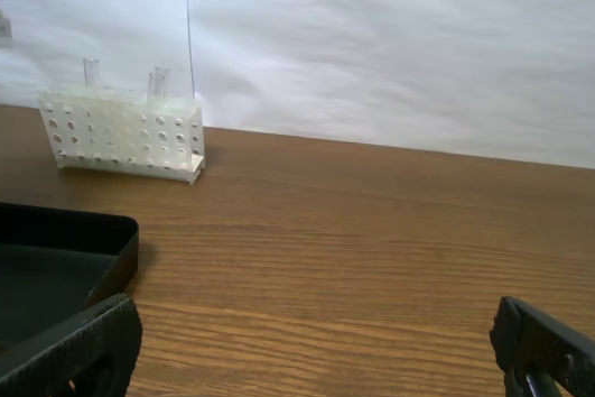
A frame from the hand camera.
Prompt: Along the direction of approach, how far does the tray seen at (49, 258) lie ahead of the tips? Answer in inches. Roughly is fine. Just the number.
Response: 8

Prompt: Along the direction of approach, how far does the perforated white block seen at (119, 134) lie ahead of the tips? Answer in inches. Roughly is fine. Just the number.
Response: 14

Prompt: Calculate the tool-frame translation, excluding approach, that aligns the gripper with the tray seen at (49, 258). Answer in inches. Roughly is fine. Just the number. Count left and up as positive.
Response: +10, -5

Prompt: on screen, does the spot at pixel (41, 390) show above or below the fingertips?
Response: below

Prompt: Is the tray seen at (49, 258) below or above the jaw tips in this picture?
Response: above

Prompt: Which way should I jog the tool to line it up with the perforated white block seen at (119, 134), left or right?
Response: left

